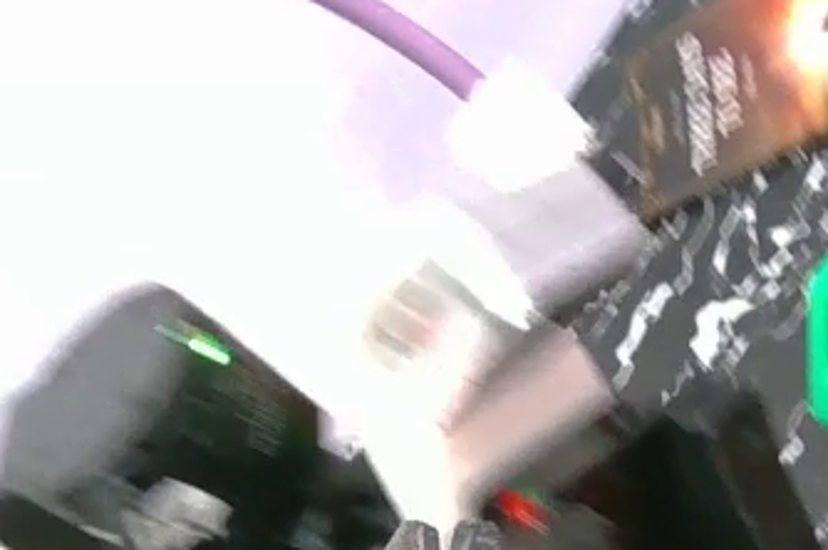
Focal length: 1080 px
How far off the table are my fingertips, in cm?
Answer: about 31.5 cm
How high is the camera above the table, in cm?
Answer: about 40.9 cm
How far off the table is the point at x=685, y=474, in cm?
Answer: about 23.9 cm
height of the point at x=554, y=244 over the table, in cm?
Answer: about 30.3 cm
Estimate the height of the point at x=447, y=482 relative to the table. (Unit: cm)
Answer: about 28.6 cm
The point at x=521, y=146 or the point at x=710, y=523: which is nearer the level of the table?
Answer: the point at x=710, y=523
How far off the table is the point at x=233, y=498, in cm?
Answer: about 29.4 cm
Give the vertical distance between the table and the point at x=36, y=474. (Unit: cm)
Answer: about 32.9 cm
